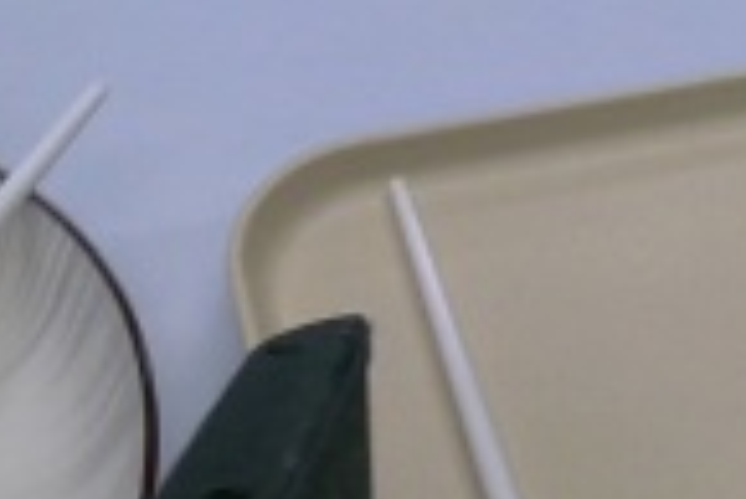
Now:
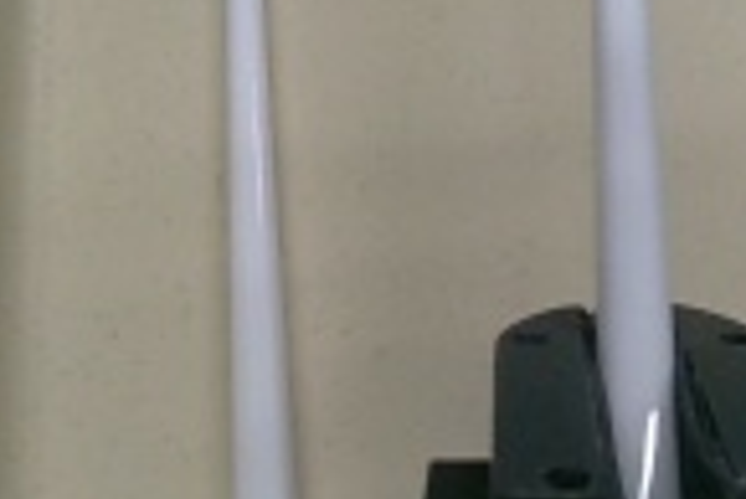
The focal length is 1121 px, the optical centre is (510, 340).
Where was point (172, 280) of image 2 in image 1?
out of view
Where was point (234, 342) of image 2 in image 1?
out of view
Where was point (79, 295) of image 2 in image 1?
out of view
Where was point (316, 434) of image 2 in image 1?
out of view
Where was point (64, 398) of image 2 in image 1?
out of view
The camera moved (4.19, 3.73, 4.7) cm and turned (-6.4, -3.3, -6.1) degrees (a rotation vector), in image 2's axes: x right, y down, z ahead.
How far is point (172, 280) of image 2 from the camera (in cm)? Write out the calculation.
In image 1: out of view, so can't triangulate
Depth by eye ≈ 13.4 cm
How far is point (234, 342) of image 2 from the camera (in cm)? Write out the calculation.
In image 1: out of view, so can't triangulate
Depth by eye ≈ 12.9 cm
